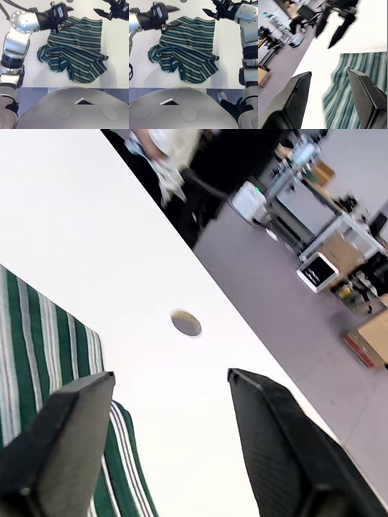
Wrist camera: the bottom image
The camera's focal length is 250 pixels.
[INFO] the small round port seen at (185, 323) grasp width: 5.1cm
